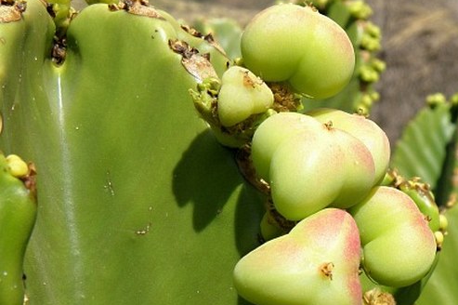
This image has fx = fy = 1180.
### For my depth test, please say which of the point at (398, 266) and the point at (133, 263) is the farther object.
the point at (133, 263)

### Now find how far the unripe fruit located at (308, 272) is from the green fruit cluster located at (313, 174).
16mm

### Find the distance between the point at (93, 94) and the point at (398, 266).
85mm

